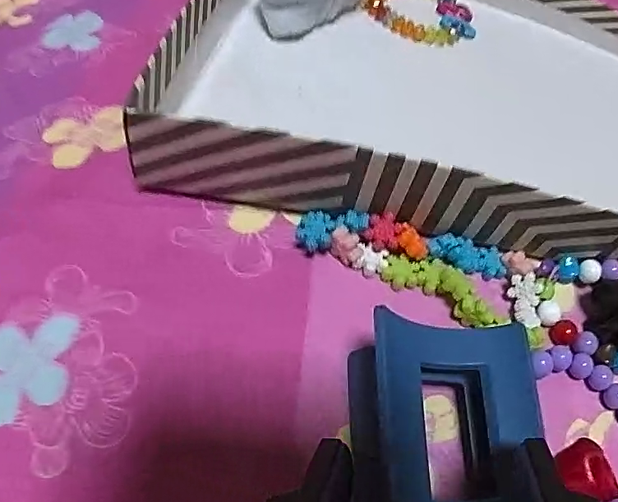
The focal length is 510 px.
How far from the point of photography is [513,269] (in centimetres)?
17.2

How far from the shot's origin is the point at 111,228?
17.3 centimetres

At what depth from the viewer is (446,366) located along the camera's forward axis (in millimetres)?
132

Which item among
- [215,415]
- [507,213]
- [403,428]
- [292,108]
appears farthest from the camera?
[292,108]

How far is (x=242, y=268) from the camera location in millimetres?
170

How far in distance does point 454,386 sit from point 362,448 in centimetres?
3.8

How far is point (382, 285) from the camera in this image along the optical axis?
0.563 feet

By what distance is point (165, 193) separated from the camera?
0.605 feet

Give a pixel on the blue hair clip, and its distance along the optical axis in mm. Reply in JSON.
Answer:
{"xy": [444, 453], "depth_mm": 139}

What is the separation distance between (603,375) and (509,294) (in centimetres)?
4.6

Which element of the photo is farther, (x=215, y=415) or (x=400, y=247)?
(x=400, y=247)

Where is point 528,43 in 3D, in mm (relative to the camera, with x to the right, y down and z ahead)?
(133, -140, 288)

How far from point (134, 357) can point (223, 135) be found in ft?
0.237

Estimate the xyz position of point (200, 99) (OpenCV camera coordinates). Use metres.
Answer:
(-0.050, -0.067, 0.213)

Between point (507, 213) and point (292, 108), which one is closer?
point (507, 213)

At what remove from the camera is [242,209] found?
183 millimetres

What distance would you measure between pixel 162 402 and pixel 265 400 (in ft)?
0.102

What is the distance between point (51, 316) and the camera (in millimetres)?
152
